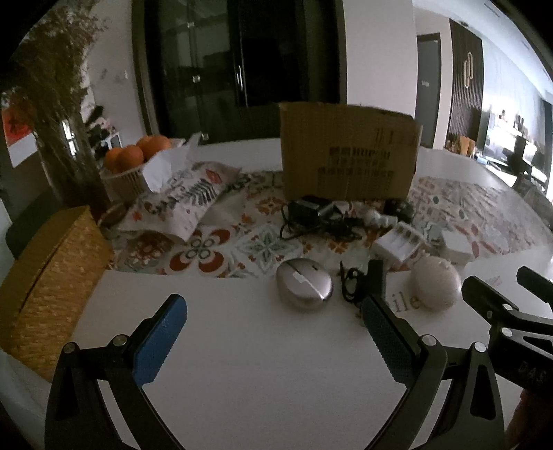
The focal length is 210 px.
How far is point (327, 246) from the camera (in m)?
0.270
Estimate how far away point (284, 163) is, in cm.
30.7
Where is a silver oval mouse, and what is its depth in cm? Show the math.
Position in the image: (304, 283)
Opposite edges: (277, 284), (332, 284)
Size in the image = 332 - 277 = 55 px
Real size ≈ 5.4 cm
Depth = focal length · real size / size in the image = 210 · 5.4 / 55 = 20.6 cm
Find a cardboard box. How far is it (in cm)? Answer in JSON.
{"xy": [340, 152], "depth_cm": 28.7}
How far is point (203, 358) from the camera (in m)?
0.168
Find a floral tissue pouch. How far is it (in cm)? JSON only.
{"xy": [175, 210], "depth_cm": 26.5}
